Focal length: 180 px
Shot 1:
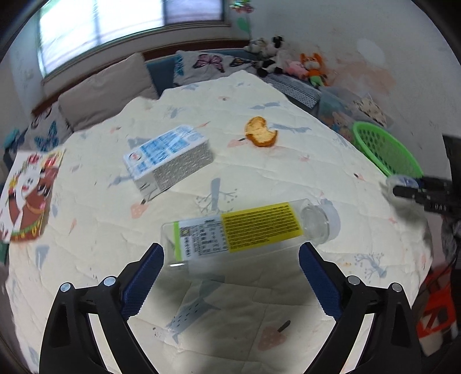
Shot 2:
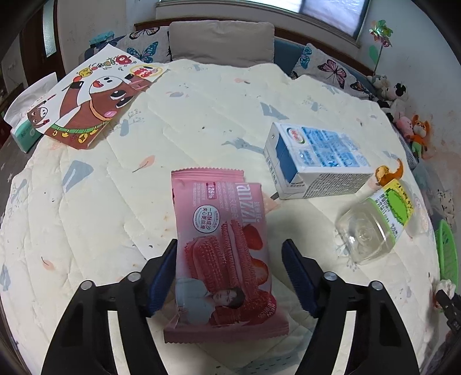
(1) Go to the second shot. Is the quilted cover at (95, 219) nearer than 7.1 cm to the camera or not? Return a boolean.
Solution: False
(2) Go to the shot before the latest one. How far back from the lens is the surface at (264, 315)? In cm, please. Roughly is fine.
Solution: 13
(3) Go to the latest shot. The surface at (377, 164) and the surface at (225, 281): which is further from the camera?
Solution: surface at (377, 164)
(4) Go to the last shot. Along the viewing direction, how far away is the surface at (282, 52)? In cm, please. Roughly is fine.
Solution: 77
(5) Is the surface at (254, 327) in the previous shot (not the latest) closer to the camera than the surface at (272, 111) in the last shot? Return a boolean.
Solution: True
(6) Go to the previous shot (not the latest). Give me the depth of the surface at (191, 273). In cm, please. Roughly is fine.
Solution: 16
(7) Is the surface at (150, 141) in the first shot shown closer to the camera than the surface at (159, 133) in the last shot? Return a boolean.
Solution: False
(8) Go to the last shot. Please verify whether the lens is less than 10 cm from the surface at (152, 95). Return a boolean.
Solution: False
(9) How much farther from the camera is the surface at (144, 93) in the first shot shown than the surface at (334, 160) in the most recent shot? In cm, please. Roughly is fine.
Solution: 70
